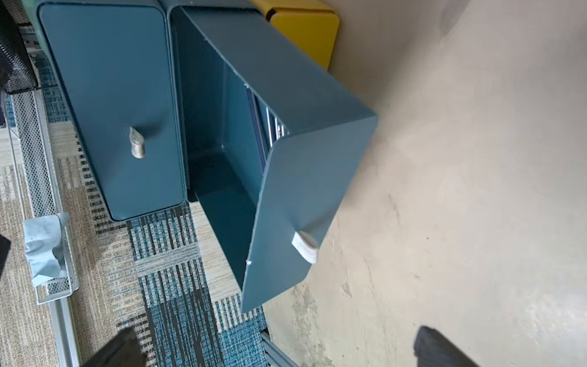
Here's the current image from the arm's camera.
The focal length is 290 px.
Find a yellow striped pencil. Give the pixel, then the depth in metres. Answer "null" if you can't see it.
null
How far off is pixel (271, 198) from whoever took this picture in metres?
0.153 meters
